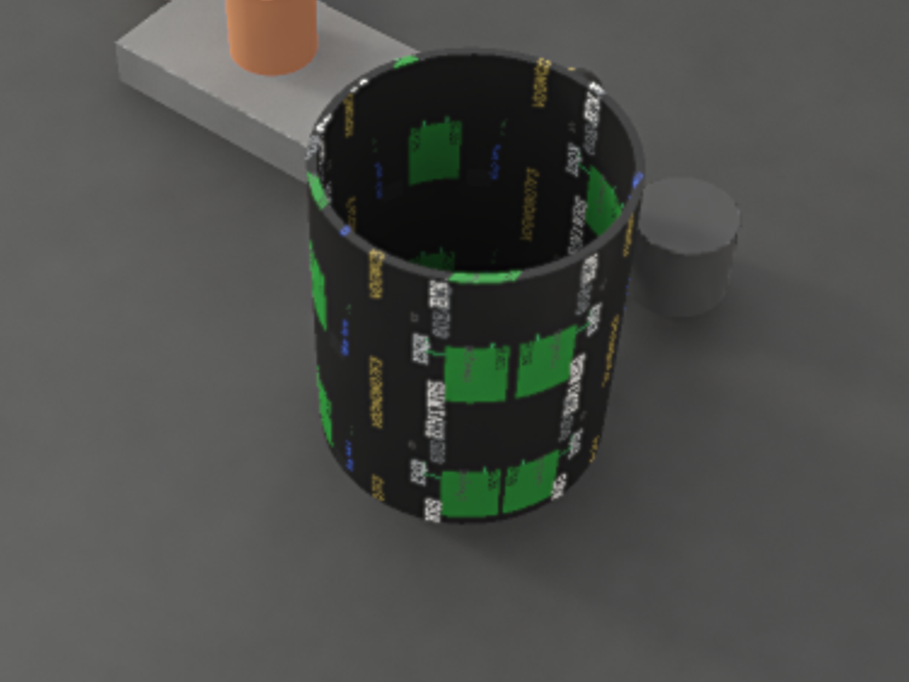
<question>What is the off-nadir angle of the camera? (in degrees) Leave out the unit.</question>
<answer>41</answer>
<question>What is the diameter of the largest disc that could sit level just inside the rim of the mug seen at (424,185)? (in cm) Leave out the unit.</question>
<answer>8</answer>
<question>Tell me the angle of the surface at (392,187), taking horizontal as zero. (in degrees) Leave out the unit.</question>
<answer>89</answer>
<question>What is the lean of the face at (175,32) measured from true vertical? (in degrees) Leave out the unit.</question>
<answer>90</answer>
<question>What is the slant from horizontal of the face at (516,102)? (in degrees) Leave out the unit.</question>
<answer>90</answer>
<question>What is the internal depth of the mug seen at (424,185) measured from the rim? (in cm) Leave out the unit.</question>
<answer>10</answer>
